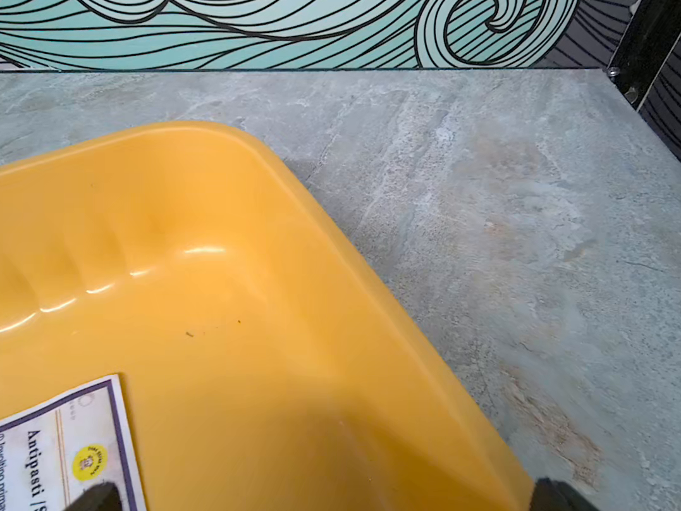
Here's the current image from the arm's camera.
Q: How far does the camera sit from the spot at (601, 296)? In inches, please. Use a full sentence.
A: Looking through the camera, the spot at (601, 296) is about 9.7 inches away.
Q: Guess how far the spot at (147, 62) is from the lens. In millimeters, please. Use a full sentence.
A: The camera is separated from the spot at (147, 62) by 425 millimeters.
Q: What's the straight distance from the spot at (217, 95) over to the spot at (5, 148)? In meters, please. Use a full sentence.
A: The 3D distance between the spot at (217, 95) and the spot at (5, 148) comes to 0.163 meters.
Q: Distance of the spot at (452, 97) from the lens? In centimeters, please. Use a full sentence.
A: Measured from the camera, the spot at (452, 97) is 38.4 centimeters away.
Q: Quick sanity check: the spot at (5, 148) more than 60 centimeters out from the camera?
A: No
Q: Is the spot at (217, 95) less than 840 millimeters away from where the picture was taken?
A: Yes
